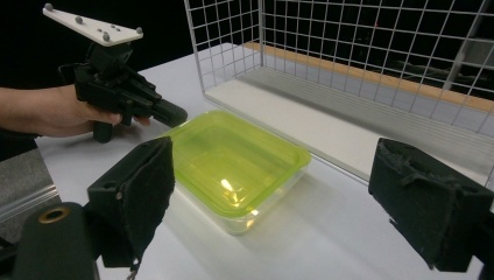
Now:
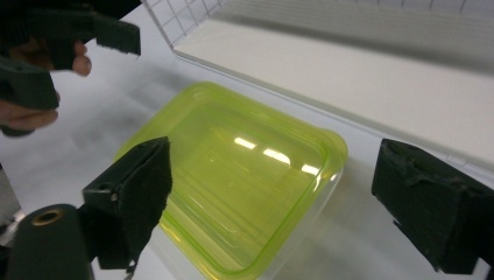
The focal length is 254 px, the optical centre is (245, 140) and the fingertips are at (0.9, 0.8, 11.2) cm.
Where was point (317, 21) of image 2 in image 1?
[315, 97]
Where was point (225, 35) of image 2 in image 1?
[246, 92]
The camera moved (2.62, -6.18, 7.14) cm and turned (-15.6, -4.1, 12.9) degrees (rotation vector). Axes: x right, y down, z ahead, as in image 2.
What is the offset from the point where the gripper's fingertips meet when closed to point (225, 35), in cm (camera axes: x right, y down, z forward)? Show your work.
In image 1: (246, 92)
Lens distortion: small
Without the rotation = (246, 92) rotated by (15.6, 4.1, -12.9) degrees = (245, 14)
Parallax in y = 14 − 35 = -21 px
Pixels from centre = 14 − 140 = -126 px
Depth = (focal length × move down − pixels from centre × move ahead) ÷ parallax = (254 × (-6.18) − (-126) × 7.14) ÷ (-21) = (-1569.72 − (-899.64)) ÷ (-21) = -670.08 ÷ (-21) = 31.9 cm
Right of the camera = (x − centre x) × depth ÷ focal length = (225 − 245) × 31.9 ÷ 254 = -2.5 cm
Down from the camera = (y − centre y) × depth ÷ focal length = (35 − 140) × 31.9 ÷ 254 = -13.2 cm
Offset = (right, down, depth) − fingertips = (-2.5, -13.2, 31.9) − (0.9, 0.8, 11.2) = (-3.4, -14.0, 20.7) cm
Is that point where the fingertips would close? no
